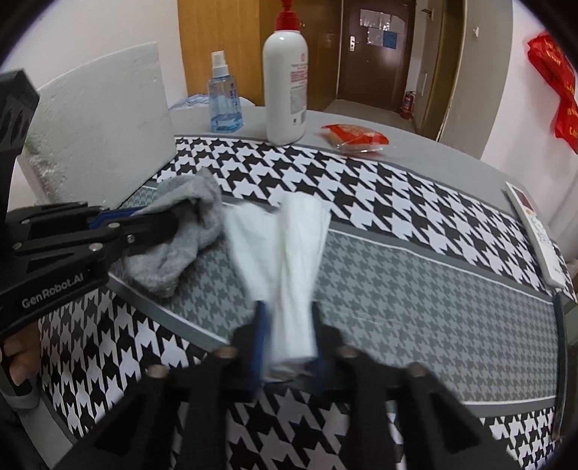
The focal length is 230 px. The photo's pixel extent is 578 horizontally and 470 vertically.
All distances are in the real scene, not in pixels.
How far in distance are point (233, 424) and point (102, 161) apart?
0.793ft

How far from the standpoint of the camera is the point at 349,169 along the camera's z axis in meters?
0.235

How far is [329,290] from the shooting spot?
13.9 cm

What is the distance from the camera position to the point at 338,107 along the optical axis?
277.3 cm

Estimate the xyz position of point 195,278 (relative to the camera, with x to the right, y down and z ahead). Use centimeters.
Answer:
(-6.3, 2.9, 14.4)

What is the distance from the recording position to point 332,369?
2.82 inches

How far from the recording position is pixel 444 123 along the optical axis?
1.401 metres

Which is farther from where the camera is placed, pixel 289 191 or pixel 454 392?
pixel 289 191

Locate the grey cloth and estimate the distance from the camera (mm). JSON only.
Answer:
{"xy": [184, 233], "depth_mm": 140}

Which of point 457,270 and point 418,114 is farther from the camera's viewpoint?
point 418,114

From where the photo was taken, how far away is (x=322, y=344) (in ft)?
0.278

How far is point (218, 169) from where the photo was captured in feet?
0.781

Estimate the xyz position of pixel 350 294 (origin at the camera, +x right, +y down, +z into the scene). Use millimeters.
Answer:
(39, 37, 137)

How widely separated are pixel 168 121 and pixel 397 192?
0.897ft

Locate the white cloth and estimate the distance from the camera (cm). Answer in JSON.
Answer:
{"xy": [285, 248], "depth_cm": 13.5}

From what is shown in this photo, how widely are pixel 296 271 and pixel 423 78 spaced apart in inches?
131.48

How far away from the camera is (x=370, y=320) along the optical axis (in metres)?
0.124

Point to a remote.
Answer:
[537, 233]

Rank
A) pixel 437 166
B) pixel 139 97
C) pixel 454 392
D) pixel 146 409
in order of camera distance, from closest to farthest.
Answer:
pixel 146 409, pixel 454 392, pixel 139 97, pixel 437 166

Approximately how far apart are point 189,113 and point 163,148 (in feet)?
0.777
